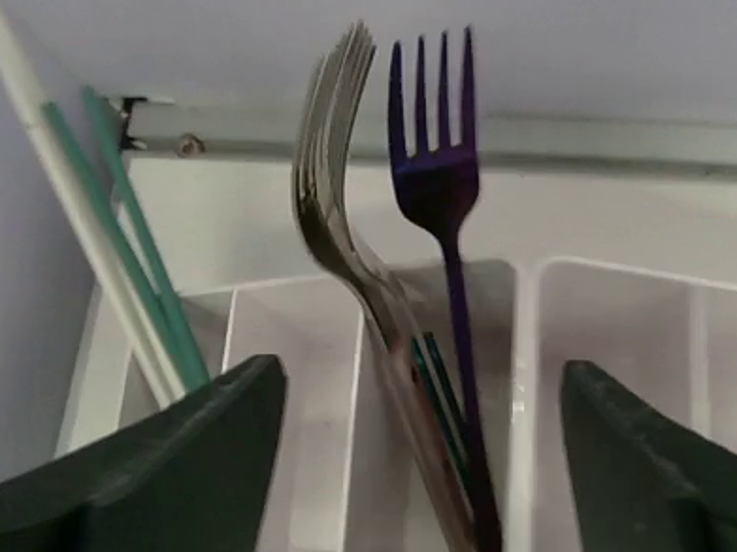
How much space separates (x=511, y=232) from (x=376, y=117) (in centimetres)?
9.2

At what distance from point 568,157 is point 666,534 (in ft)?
0.932

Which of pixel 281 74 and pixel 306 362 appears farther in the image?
pixel 281 74

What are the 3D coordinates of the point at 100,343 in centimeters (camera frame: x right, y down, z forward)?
(-12.6, 3.2, 36.4)

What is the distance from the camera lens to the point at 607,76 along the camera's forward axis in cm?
31.7

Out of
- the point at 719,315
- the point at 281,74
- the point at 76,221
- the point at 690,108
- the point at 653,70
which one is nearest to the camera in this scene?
the point at 719,315

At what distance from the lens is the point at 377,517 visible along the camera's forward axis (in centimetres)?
28.8

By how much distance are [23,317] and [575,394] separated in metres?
0.307

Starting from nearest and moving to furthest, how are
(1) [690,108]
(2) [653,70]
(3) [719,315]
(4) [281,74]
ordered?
(3) [719,315] → (2) [653,70] → (1) [690,108] → (4) [281,74]

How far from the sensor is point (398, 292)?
8.32 inches

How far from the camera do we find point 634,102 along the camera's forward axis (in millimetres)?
333

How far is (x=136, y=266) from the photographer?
0.846ft

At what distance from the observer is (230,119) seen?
386mm

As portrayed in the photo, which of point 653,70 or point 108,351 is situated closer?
point 653,70

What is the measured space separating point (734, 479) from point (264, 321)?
7.65 inches

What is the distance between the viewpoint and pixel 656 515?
0.269 feet

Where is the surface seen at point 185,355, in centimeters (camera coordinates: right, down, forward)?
(-6.4, 2.8, 26.8)

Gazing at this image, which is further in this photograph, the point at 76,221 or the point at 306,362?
the point at 306,362

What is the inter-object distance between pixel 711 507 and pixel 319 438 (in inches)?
10.08

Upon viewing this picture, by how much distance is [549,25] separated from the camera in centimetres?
29.0

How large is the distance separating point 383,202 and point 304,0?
0.315 feet

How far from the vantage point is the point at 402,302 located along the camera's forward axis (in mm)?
213

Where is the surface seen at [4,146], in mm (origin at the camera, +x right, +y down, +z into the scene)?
(-163, -59, 350)
